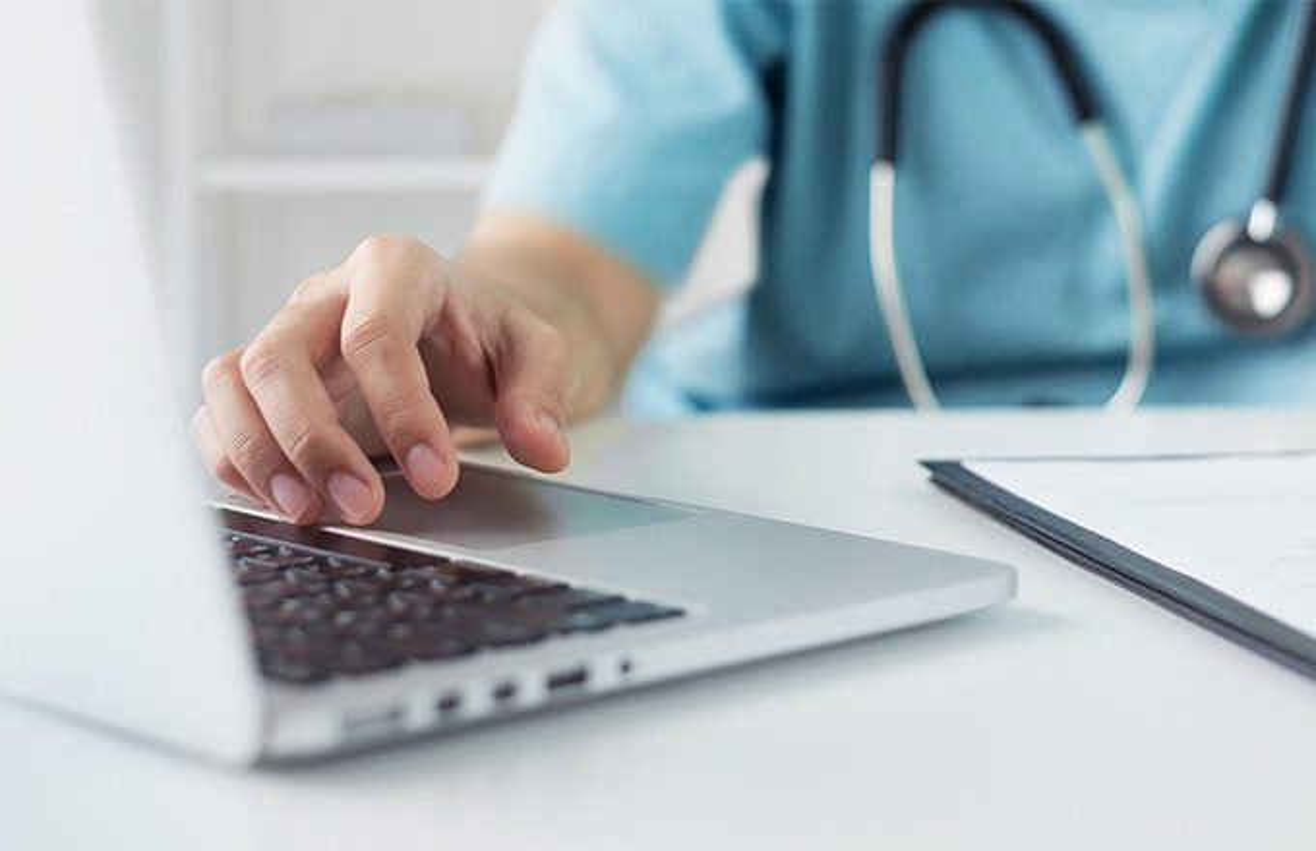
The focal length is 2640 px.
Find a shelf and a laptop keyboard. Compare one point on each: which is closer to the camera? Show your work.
Shelf: at (343, 173), depth ~ 248.3 cm
Laptop keyboard: at (401, 610), depth ~ 63.2 cm
Depths: 63.2 < 248.3
Closer to the camera: laptop keyboard
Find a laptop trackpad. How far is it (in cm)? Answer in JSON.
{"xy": [511, 509], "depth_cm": 79.5}
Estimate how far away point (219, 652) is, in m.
0.554
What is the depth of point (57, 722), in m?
0.611
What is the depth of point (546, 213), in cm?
129.2
